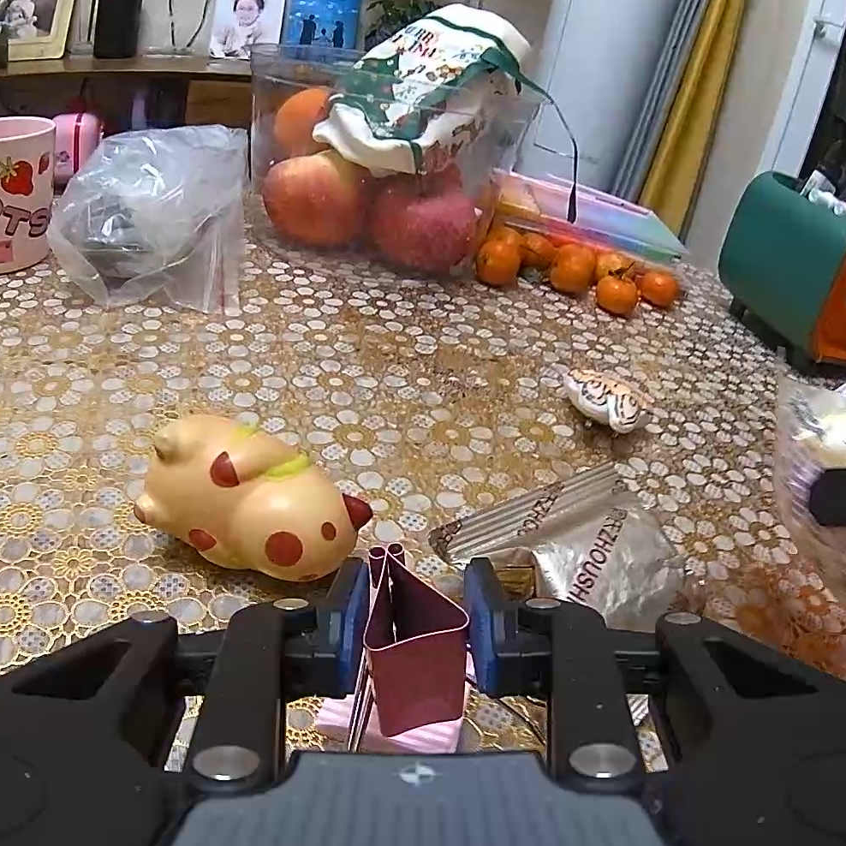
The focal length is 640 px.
Suppose a bug flipped the camera feed horizontally. Would the small striped toy @ <607, 402> then show up to the left or right of the spotted pig toy @ <250, 499>? Answer: Left.
From which side should air be blown at the spotted pig toy @ <250, 499> to move it toward the photo's middle, right or left? Answer: Left.
Suppose a leash fixed at the camera lets a toy go as far as the small striped toy @ <607, 402> at most. Could the toy get to the silver foil packet @ <603, 551>? Answer: Yes.
